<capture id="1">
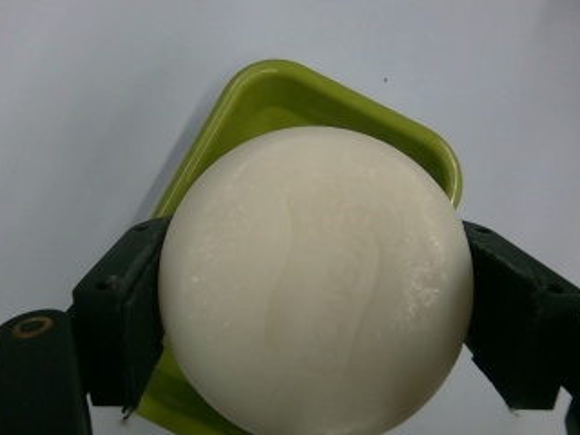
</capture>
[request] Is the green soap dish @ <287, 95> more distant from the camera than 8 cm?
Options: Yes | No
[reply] Yes
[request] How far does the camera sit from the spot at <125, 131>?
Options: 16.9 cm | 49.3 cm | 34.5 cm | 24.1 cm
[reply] 16.9 cm
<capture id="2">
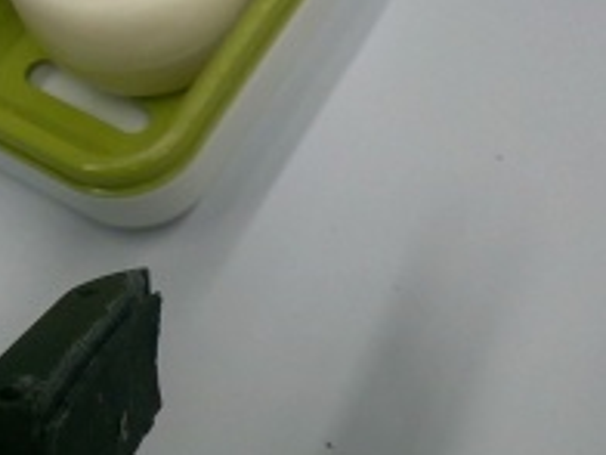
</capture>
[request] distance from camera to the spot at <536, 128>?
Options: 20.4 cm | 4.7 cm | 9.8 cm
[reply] 20.4 cm
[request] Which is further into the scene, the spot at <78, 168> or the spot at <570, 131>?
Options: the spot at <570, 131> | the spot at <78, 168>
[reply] the spot at <570, 131>
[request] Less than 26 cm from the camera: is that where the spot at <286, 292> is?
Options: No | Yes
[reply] Yes
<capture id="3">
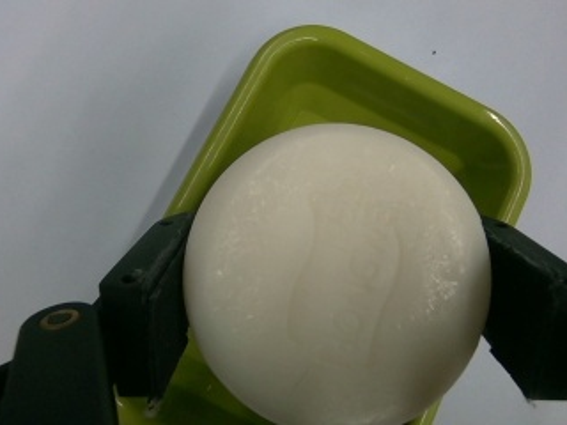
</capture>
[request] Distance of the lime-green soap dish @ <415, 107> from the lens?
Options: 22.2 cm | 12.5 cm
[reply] 12.5 cm
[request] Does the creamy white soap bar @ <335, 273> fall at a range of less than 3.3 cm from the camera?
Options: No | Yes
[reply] No
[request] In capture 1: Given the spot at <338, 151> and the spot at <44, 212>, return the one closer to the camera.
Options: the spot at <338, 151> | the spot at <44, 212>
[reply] the spot at <338, 151>
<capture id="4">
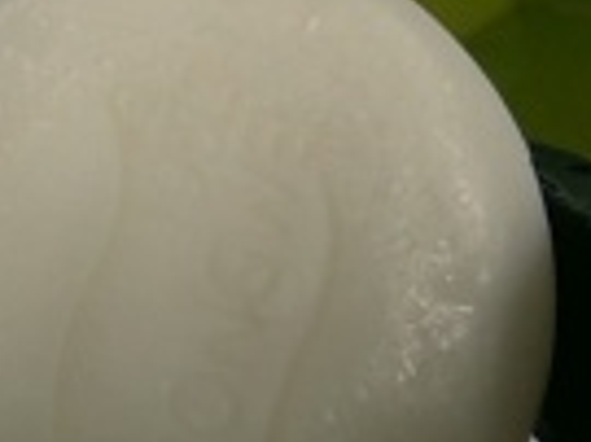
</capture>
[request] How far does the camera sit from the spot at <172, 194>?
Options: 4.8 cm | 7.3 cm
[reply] 7.3 cm
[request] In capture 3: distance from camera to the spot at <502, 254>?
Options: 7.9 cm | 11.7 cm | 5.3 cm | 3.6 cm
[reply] 7.9 cm
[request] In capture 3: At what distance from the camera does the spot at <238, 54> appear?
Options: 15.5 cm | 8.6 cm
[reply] 15.5 cm
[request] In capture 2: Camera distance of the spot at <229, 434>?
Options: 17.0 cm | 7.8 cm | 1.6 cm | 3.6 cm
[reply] 17.0 cm
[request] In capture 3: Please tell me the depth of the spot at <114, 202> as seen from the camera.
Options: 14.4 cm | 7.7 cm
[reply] 14.4 cm
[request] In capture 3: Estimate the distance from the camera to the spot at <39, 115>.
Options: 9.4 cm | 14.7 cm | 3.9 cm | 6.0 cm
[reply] 14.7 cm
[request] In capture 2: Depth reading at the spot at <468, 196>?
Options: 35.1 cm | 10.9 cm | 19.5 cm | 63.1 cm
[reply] 19.5 cm
